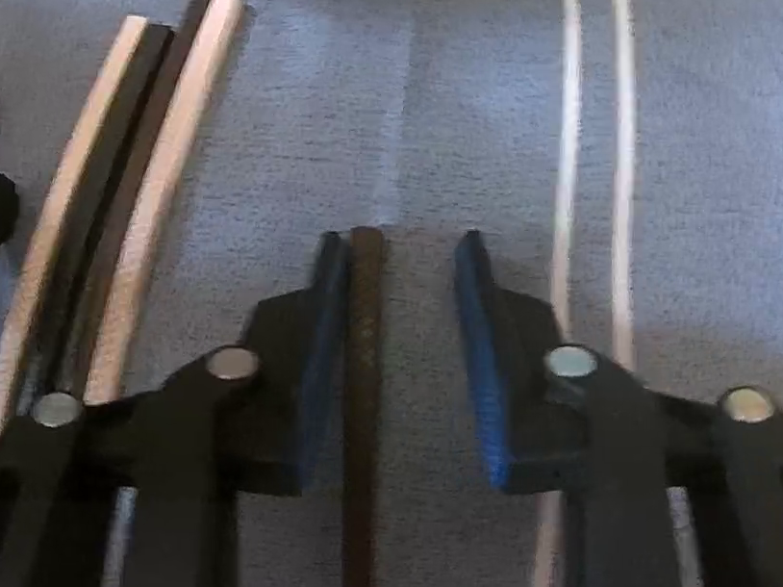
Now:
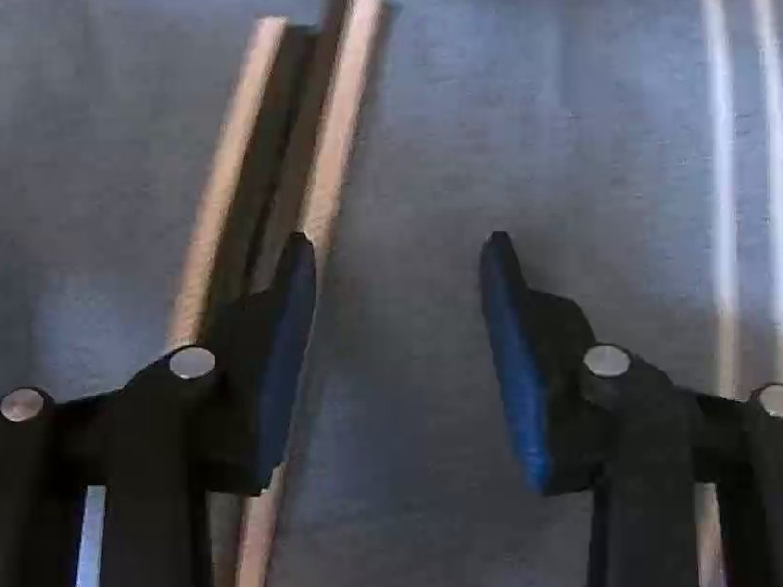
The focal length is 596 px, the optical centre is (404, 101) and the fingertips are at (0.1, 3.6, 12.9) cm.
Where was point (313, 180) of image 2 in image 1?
[150, 178]
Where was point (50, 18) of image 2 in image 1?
out of view
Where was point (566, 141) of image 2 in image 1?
[401, 161]
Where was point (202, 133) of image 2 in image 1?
[60, 127]
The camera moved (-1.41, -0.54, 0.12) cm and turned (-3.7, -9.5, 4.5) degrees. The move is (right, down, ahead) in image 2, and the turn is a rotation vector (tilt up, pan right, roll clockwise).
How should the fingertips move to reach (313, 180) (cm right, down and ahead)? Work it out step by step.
Match in image 1: (150, 178)
Lens distortion: too large to triangulate
Depth ≈ 13.5 cm
Right of the camera = (x − centre x) × depth ÷ focal length = (313 − 404) × 13.5 ÷ 596 = -2.1 cm
Down from the camera = (y − centre y) × depth ÷ focal length = (180 − 101) × 13.5 ÷ 596 = 1.8 cm
From the fingertips = (right, down, depth) − fingertips = (-2.1, 1.8, 13.5) − (0.1, 3.6, 12.9) = (-2.2, -1.8, 0.6) cm
Would closing now pinch that exact spot? maybe
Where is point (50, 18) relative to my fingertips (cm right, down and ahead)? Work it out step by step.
Match in image 1: out of view, so can't triangulate
Depth ≈ 17.3 cm
Right of the camera ≈ -11.9 cm
Down from the camera ≈ -2.8 cm
From the fingertips = (right, down, depth) − fingertips = (-11.9, -2.8, 17.3) − (0.1, 3.6, 12.9) = (-12.0, -6.4, 4.4) cm
Would closing now pinch that exact spot? no
